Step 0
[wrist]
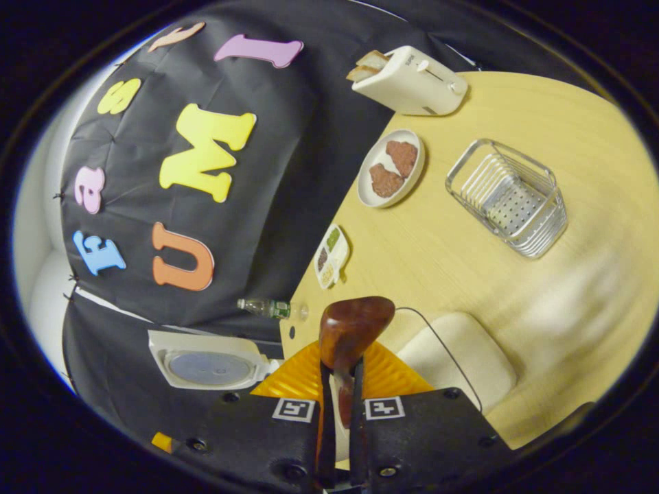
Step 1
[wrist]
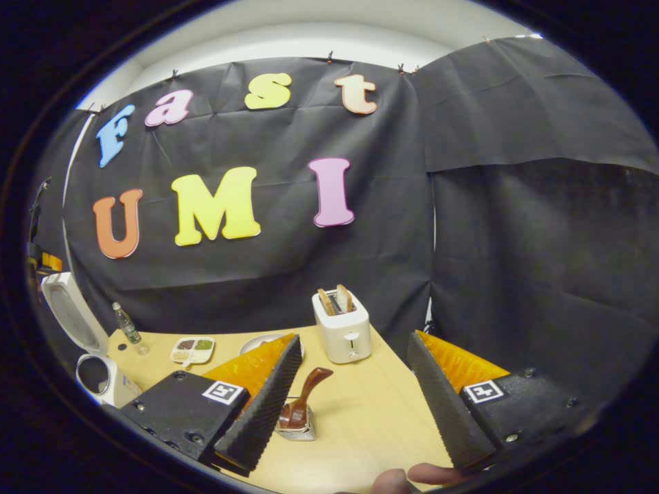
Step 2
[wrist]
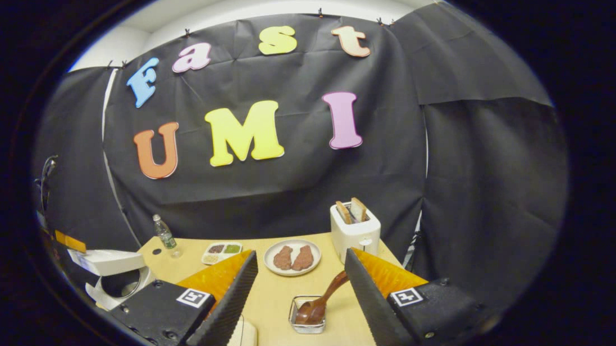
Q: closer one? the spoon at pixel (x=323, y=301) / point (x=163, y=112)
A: spoon at pixel (x=323, y=301)
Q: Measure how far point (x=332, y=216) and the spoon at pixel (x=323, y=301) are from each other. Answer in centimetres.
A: 33.8
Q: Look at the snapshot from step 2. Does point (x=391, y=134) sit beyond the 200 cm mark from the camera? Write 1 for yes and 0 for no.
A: 0
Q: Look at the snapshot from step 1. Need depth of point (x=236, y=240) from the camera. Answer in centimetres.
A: 79.0
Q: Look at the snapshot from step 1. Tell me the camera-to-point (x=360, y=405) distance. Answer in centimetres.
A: 35.6
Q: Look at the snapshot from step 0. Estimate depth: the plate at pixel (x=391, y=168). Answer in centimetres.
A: 45.3
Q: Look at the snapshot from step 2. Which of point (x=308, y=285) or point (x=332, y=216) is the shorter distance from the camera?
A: point (x=308, y=285)
